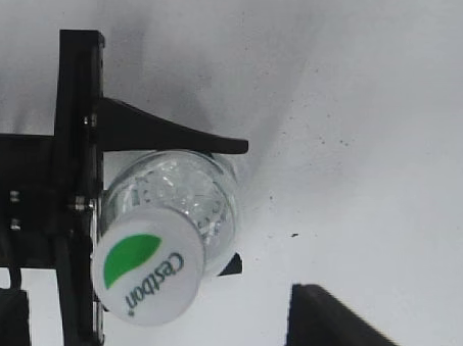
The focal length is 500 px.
The cap at (147, 265) closer than 0.4 inches to the fingertips? Answer yes or no.
Answer:
No
